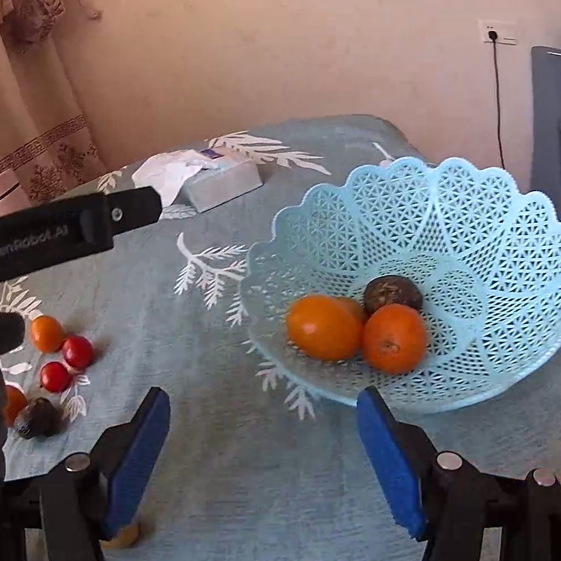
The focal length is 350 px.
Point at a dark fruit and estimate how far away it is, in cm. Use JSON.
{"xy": [391, 288], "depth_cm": 20.9}
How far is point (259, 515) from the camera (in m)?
0.156
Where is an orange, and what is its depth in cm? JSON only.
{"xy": [393, 341], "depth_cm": 17.6}
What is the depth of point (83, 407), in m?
0.245
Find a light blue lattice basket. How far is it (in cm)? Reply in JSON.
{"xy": [487, 252], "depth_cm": 21.4}
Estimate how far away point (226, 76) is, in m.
0.963
